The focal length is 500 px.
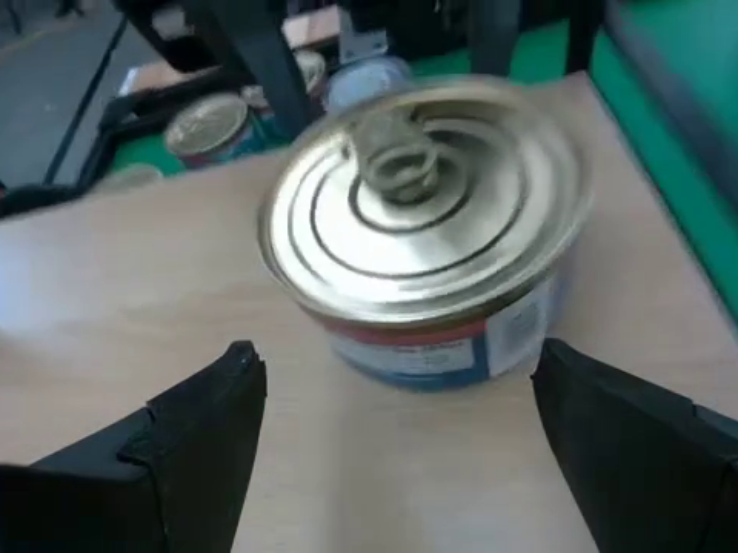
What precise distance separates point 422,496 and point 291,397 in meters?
0.049

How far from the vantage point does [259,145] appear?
0.459m

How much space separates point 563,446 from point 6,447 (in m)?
0.178

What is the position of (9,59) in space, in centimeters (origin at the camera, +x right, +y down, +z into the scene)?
(-236.9, -143.5, 318.9)

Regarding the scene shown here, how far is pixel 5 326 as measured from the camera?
0.201 meters

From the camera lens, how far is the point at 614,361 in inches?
5.19

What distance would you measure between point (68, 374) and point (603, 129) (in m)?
0.214

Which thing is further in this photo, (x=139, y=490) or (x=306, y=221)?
(x=306, y=221)

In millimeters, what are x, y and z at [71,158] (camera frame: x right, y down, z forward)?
(-1335, -527, 2180)

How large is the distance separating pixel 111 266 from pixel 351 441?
13.4 cm

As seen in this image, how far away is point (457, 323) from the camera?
0.371 feet

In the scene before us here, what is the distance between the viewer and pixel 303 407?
0.484 feet

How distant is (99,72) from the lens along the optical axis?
2669mm

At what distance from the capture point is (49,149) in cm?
228.0

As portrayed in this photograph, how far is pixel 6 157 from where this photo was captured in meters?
2.352

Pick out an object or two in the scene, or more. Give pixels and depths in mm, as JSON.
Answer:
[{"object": "tin", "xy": [426, 231], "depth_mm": 126}]

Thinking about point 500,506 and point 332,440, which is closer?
point 500,506

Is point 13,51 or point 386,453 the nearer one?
point 386,453
